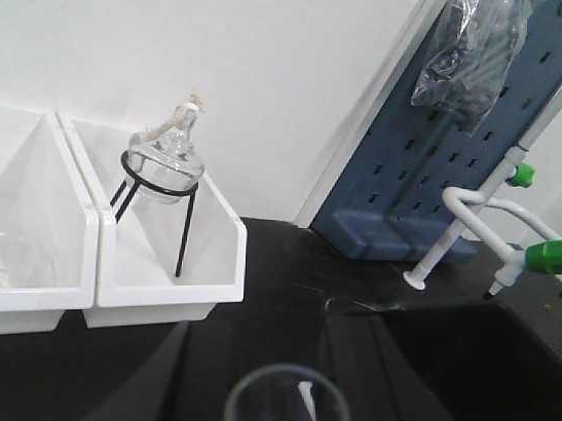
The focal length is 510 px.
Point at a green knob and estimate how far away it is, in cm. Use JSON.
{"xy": [550, 257], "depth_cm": 62.0}
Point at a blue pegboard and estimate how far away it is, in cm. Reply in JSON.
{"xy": [383, 213], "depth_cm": 95.2}
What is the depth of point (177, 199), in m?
0.514
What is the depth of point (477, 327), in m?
1.000
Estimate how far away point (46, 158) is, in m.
0.504
